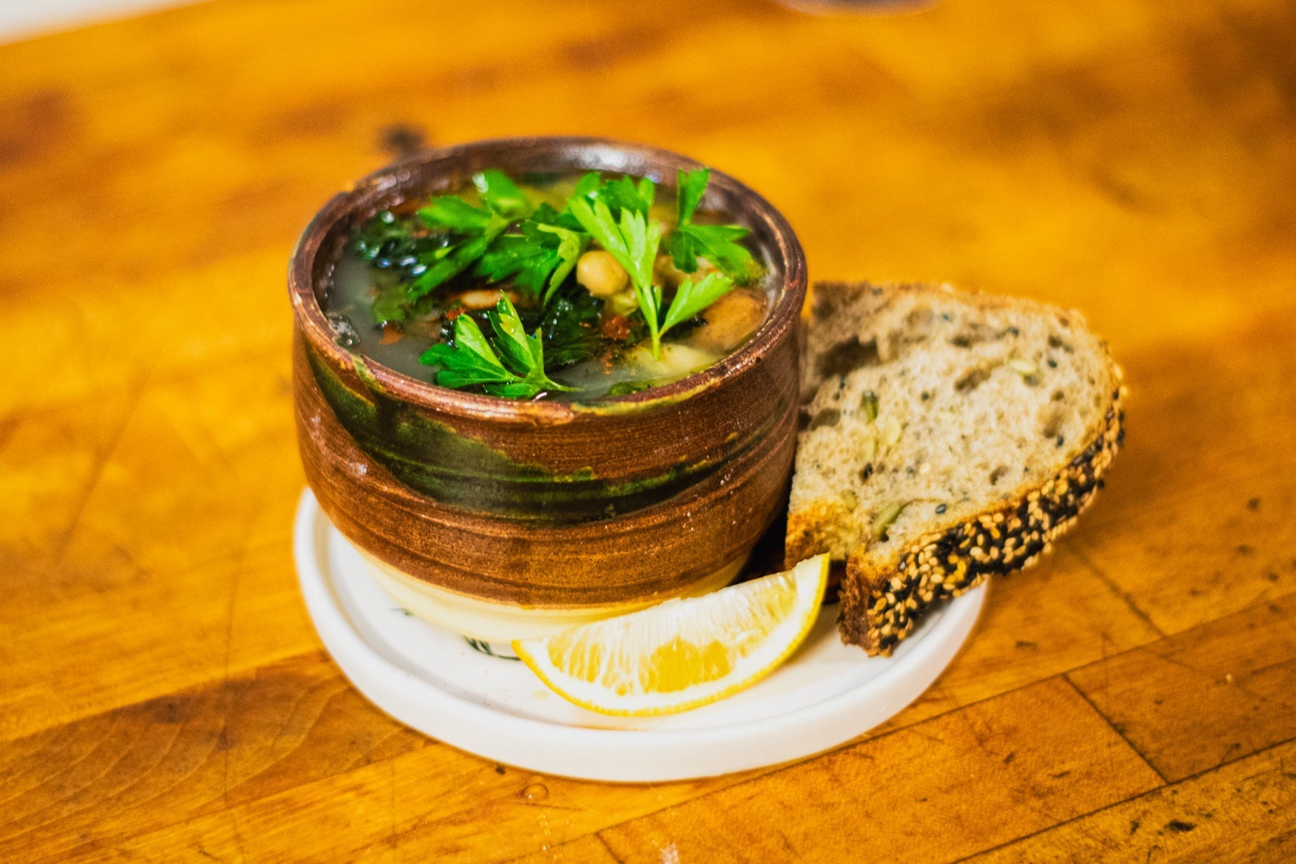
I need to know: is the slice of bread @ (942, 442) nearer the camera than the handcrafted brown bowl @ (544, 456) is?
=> no
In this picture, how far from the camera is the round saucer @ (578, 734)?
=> ~39.5 cm
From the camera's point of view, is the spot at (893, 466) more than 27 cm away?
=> yes
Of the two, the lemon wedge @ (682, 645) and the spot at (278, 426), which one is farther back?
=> the spot at (278, 426)
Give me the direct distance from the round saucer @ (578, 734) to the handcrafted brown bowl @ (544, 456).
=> ~6.5 cm
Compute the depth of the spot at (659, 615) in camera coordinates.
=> ~40.0 cm
